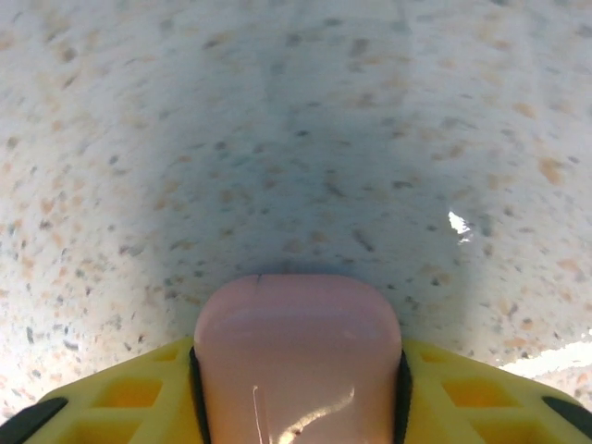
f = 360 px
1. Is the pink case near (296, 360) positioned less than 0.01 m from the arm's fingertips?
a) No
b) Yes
a
